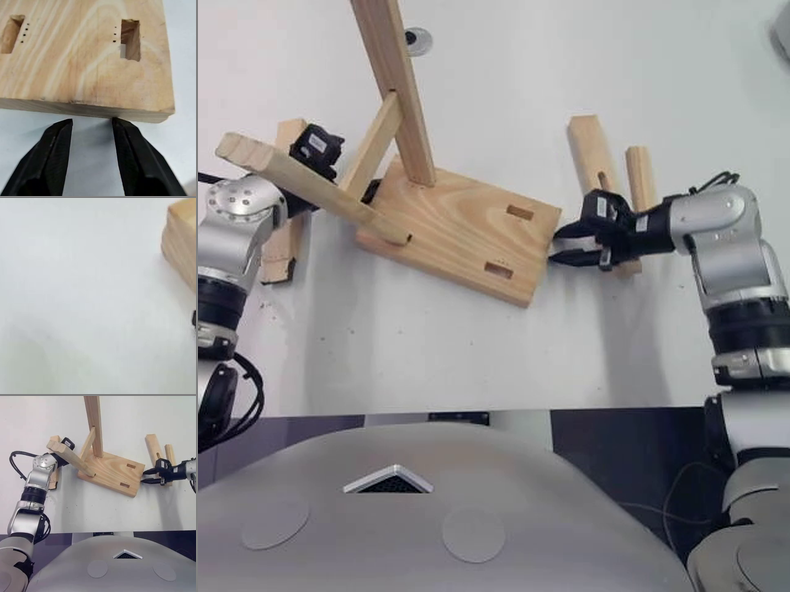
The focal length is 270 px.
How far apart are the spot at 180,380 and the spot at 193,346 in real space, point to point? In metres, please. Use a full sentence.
The spot at 180,380 and the spot at 193,346 are 0.015 meters apart.

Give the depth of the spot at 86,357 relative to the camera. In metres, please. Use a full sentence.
The scene depth at the spot at 86,357 is 0.110 meters.

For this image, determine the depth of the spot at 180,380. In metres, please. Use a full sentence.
The distance from the camera to the spot at 180,380 comes out to 0.102 meters.

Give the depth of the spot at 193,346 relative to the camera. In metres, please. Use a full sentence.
The spot at 193,346 lies at roughly 0.109 meters from the camera.

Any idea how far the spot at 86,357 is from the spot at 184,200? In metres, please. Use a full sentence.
The distance separating the spot at 86,357 and the spot at 184,200 is roughly 0.073 meters.

